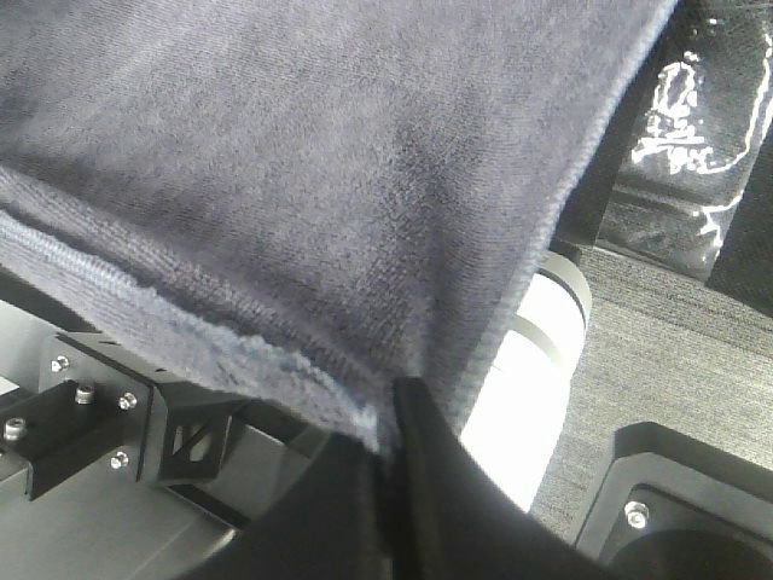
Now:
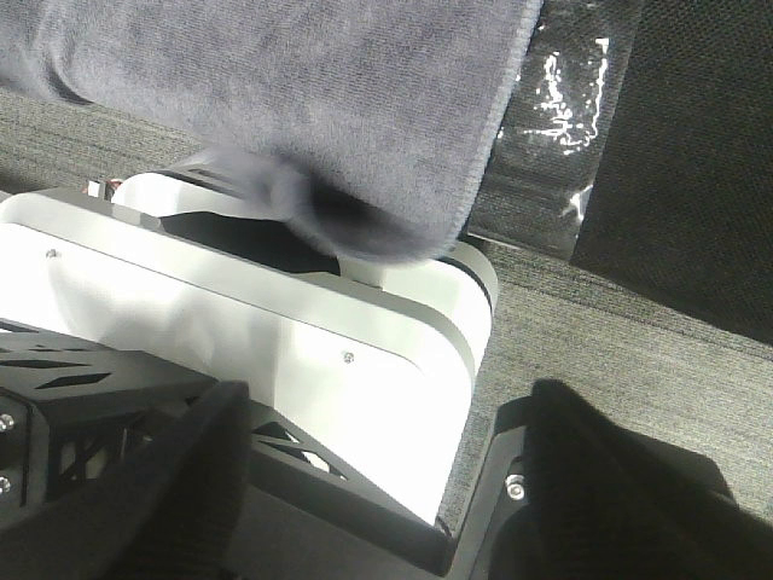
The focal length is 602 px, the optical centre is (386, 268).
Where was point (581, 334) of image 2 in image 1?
[675, 356]
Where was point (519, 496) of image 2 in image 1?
[640, 524]
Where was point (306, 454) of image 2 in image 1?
hidden
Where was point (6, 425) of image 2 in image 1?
[128, 403]
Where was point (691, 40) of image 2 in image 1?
out of view
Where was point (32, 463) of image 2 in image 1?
[148, 440]
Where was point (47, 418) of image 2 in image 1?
[165, 399]
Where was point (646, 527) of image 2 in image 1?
on the gripper
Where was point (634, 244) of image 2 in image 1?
out of view
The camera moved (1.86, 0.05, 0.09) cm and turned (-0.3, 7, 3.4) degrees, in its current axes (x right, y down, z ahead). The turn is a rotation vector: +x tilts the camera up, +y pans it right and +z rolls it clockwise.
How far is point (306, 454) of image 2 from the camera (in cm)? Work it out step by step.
In image 1: hidden, so can't triangulate
Estimated depth: about 38.3 cm
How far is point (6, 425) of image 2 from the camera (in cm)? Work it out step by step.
In image 1: (128, 403)
Lens distortion: small
Without the rotation = (128, 403) rotated by (0.3, -7, -3.4) degrees = (45, 426)
Disparity in x = 45 - 6 = 39 px
Pixels from centre = 45 - 386 = -341 px
Depth = (focal length * move right - pixels from centre * move ahead) / disparity = (602 * 1.86 - (-341) * 0.09) / 39 = (1119.72 - (-30.69)) / 39 = 1150.41 / 39 = 29.5 cm
